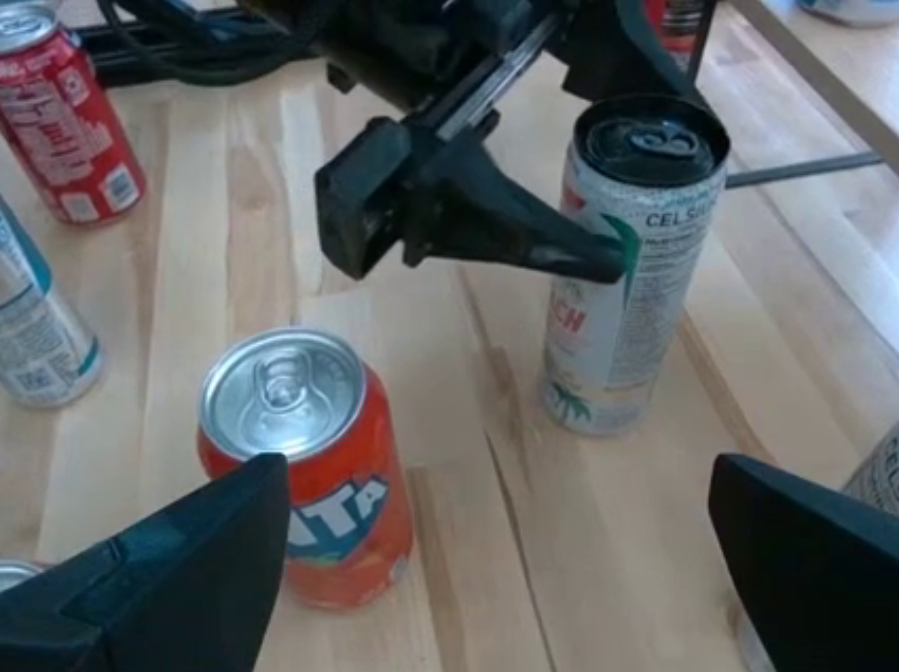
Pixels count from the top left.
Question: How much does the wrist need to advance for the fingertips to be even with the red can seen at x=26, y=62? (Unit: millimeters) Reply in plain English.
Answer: Measured along the approach axis, the fingertips are short of the red can seen at x=26, y=62 by 314mm.

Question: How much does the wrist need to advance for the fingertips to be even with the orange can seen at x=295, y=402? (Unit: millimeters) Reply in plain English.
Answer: Measured along the approach axis, the fingertips are short of the orange can seen at x=295, y=402 by 106mm.

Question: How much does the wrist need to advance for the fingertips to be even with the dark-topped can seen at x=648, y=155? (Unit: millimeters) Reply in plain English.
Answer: Measured along the approach axis, the fingertips are short of the dark-topped can seen at x=648, y=155 by 152mm.

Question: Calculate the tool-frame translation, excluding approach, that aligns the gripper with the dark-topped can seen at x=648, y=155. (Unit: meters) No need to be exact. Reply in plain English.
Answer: In gripper coordinates, pointing the fingers straight at the dark-topped can seen at x=648, y=155 calls for a shift of 0.06m right and 0.04m up.

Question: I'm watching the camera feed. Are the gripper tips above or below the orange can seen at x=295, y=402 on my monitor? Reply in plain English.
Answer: In the image, the gripper tips are below the orange can seen at x=295, y=402.

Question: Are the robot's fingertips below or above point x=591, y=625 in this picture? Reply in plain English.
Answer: The robot's fingertips appear above point x=591, y=625 in the picture.

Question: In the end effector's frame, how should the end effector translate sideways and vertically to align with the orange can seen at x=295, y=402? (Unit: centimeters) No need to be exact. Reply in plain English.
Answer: The sideways and vertical offset from the gripper's axis to the orange can seen at x=295, y=402 is 6cm left and 3cm down.

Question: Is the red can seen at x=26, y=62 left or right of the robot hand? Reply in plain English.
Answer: From the hand's current position, the red can seen at x=26, y=62 is to the left.

